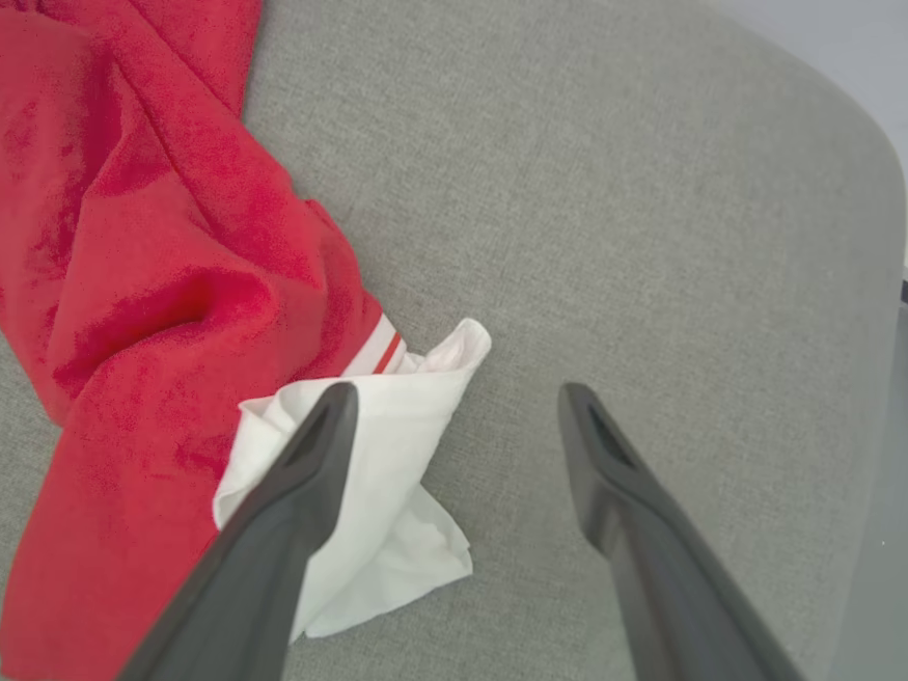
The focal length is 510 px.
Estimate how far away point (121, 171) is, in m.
0.184
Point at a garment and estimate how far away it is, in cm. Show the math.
Location: (143, 270)
Edge pixels: (9, 342), (361, 281)
Apparent span = √((361 − 9)² + (342 − 281)²) = 357 px
Physical span ≈ 13.0 cm
Depth = focal length × physical span ÷ apparent span = 510 × 13.0 ÷ 357 = 18.6 cm
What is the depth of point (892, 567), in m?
0.718
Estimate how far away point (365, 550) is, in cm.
19.6
